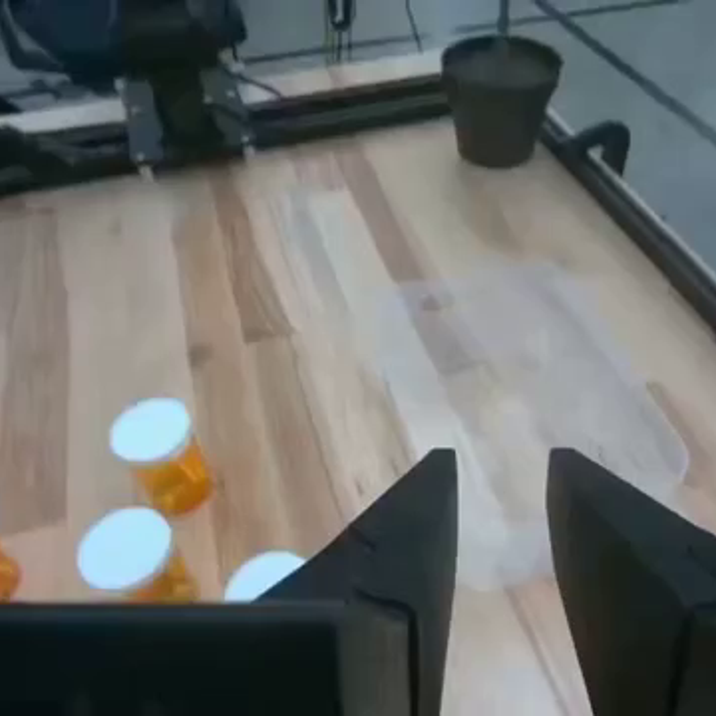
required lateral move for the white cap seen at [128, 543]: Left
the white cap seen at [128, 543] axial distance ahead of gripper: 176 mm
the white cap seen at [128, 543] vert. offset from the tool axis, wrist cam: 145 mm down
